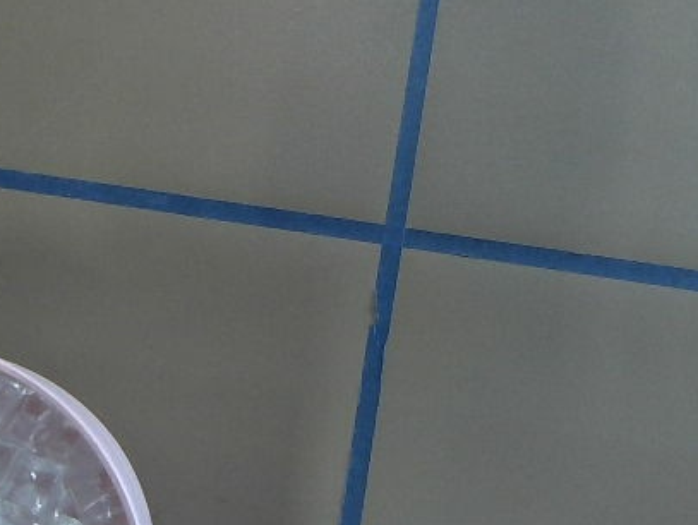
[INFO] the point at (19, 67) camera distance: 410 mm
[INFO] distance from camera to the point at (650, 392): 390 mm
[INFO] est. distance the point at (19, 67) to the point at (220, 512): 250 mm
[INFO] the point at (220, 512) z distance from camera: 392 mm
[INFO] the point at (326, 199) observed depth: 401 mm
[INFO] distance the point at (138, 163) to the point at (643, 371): 272 mm
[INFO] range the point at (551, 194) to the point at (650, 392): 106 mm
